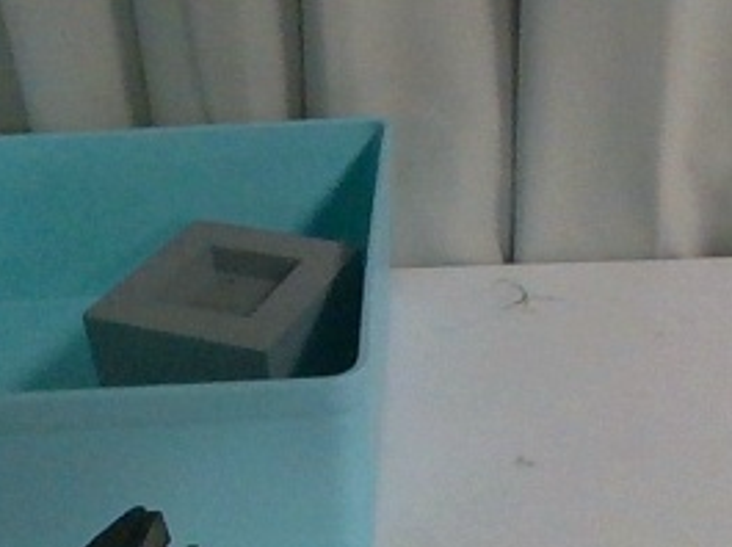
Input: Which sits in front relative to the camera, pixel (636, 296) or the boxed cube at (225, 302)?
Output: Should be the boxed cube at (225, 302).
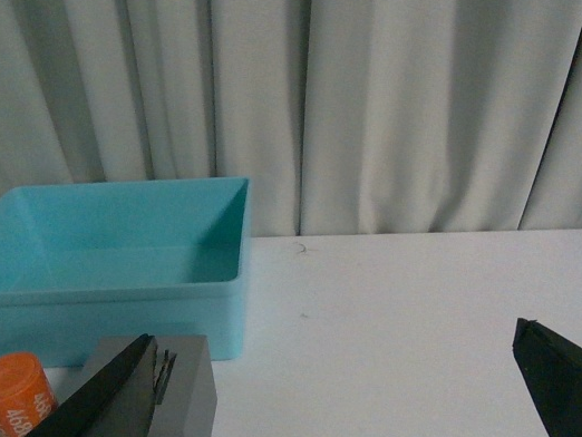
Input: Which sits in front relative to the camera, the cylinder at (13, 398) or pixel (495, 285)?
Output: Should be the cylinder at (13, 398).
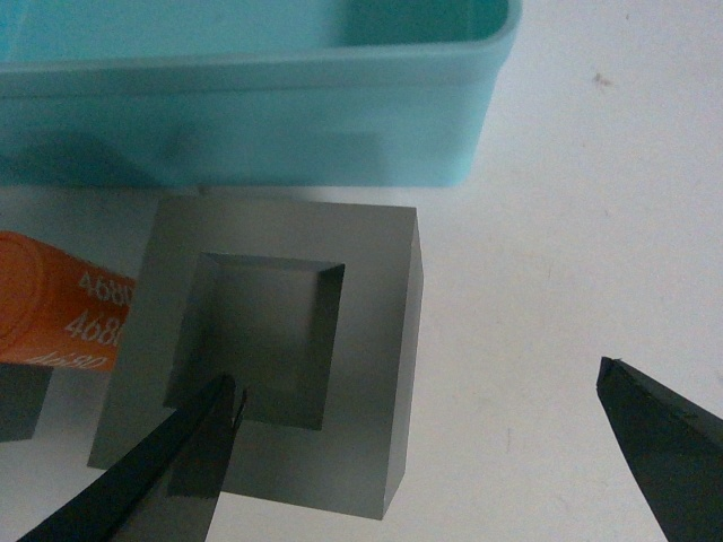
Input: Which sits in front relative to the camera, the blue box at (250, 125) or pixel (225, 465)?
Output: Should be pixel (225, 465).
